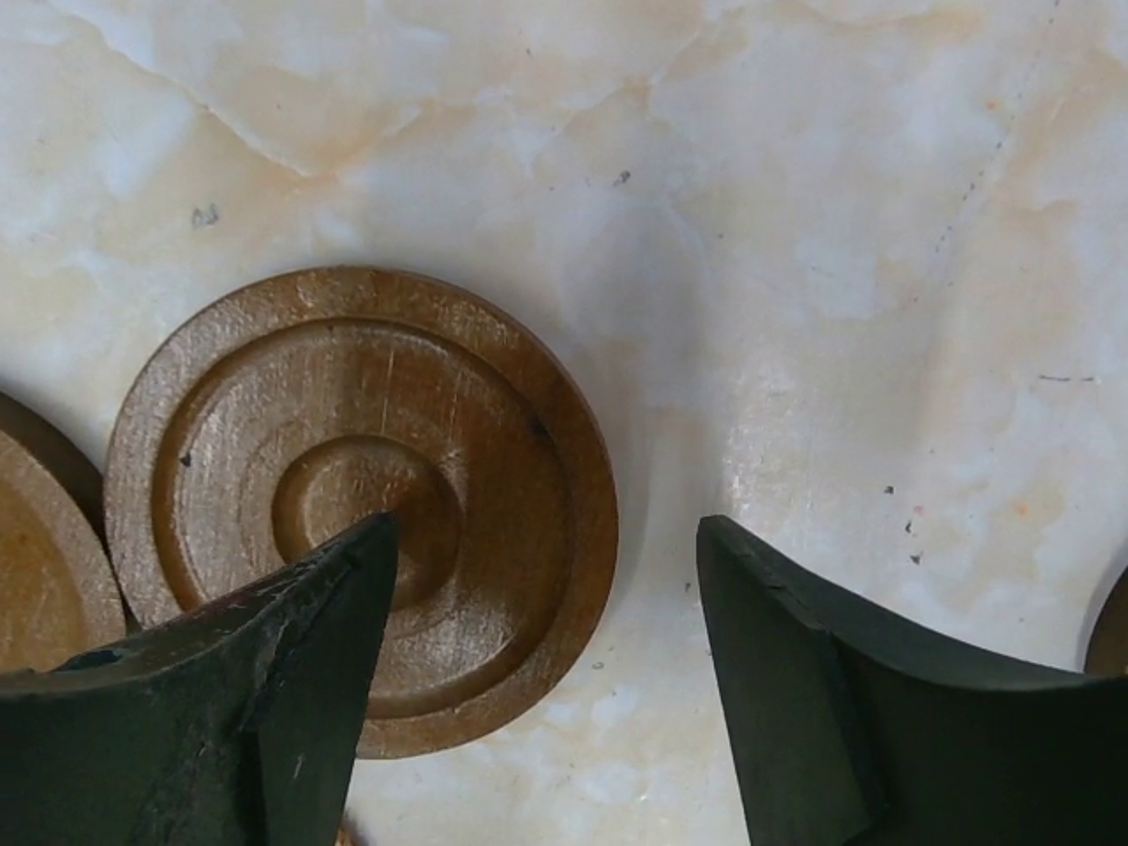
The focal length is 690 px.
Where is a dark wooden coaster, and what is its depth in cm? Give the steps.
Position in the image: (326, 397)
Edge pixels: (149, 363), (593, 631)
Size in pixels = sqrt((593 - 149)**2 + (631 - 363)**2) = 519 px
Actual size ~ 10.9 cm
Depth = focal length * actual size / size in pixels = 690 * 10.9 / 519 = 14.5 cm
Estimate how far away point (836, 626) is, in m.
0.084
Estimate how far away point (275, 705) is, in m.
0.082
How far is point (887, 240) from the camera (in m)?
0.142
